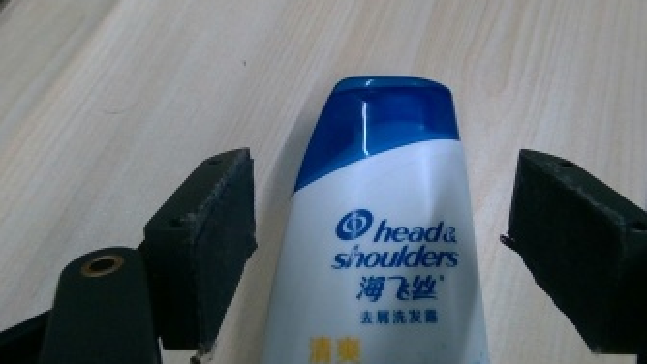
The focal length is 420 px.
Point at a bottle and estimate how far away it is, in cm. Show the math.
Pixel: (382, 208)
Endpoints: (287, 228), (471, 228)
Apparent size = 471 - 287 = 184 px
Physical size: about 5.1 cm
Depth = focal length * physical size / apparent size = 420 * 5.1 / 184 = 11.6 cm
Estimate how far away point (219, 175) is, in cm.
8.3
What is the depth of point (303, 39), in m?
0.170
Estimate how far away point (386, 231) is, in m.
0.110
